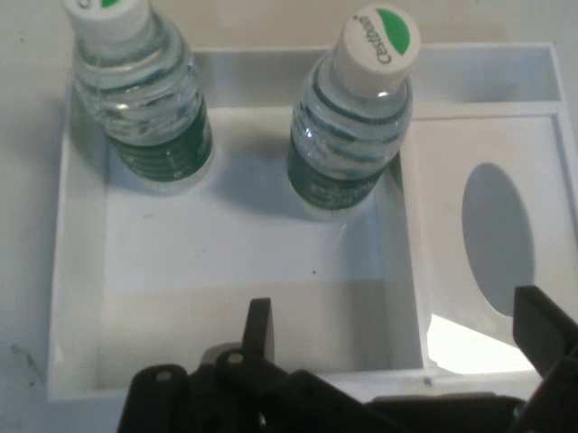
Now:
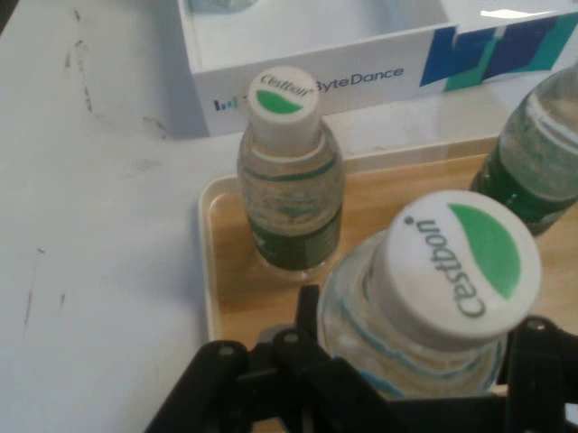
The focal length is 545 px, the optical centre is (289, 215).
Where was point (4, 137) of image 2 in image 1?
out of view
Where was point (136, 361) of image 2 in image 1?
out of view
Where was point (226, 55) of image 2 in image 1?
[139, 263]
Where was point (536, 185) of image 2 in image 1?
out of view
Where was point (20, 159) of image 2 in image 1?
out of view
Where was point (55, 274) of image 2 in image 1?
out of view
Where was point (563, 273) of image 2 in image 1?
out of view
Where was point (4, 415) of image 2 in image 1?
out of view
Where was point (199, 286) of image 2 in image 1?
out of view
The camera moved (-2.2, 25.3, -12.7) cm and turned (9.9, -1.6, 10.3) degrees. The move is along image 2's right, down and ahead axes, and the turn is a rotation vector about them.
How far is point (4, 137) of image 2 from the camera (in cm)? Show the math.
In image 1: out of view, so can't triangulate
Depth ≈ 45.4 cm
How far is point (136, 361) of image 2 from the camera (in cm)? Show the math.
In image 1: out of view, so can't triangulate
Depth ≈ 37.5 cm
